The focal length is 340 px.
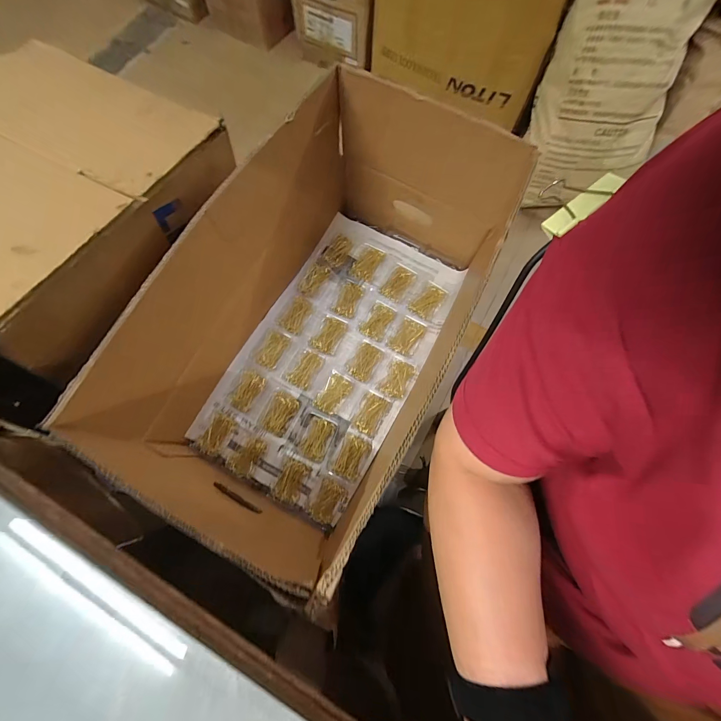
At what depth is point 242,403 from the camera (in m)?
0.621

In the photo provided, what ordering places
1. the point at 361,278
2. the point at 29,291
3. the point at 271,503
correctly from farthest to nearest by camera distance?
the point at 361,278 → the point at 271,503 → the point at 29,291

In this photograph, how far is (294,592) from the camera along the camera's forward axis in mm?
301

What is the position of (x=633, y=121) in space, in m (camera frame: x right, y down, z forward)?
(0.839, -0.733, 1.029)

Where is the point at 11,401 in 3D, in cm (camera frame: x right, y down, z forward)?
(-72.4, 8.5, 69.5)

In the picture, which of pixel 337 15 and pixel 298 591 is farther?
pixel 337 15

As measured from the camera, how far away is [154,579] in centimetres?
25.5

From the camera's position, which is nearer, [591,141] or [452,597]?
[452,597]

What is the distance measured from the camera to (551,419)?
7.40 inches

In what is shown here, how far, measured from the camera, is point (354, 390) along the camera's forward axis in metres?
0.633

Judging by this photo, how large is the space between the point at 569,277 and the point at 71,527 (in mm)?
387

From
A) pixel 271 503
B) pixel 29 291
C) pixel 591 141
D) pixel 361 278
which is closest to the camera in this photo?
pixel 29 291

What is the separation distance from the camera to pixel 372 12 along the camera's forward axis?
4.635 ft

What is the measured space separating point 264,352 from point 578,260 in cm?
55.6

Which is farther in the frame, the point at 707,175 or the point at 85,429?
the point at 85,429

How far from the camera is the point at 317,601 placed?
0.298 meters

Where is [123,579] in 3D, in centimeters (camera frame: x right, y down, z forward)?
(-17.2, 15.9, 24.4)

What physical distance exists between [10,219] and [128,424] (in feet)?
0.866

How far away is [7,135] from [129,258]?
0.188 meters

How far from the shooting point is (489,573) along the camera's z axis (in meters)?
0.228

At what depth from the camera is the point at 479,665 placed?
213 mm

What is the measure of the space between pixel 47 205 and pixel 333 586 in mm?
514

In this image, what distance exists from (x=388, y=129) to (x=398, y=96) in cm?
6.4
